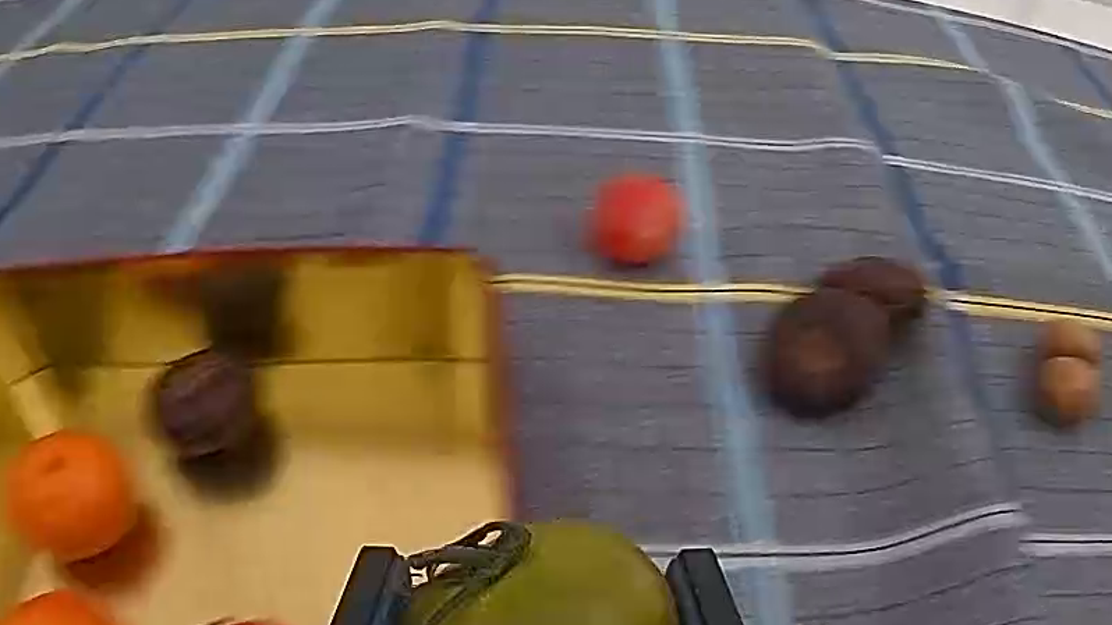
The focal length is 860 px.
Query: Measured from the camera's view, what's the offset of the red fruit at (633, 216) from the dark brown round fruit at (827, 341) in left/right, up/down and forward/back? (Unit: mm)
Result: left: 56 millimetres; up: 46 millimetres; forward: 47 millimetres
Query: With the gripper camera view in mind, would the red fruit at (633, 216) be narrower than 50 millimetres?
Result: yes
